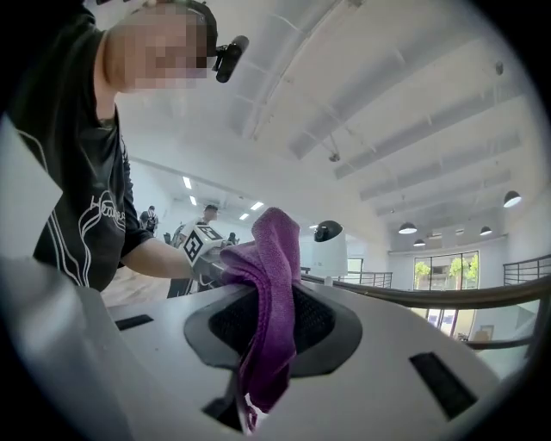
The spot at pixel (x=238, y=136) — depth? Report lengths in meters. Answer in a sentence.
That's 2.66 m.
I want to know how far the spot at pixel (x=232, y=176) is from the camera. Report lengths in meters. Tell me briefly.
Depth: 2.59 m.
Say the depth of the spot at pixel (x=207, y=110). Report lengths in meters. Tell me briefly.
Approximately 2.02 m.
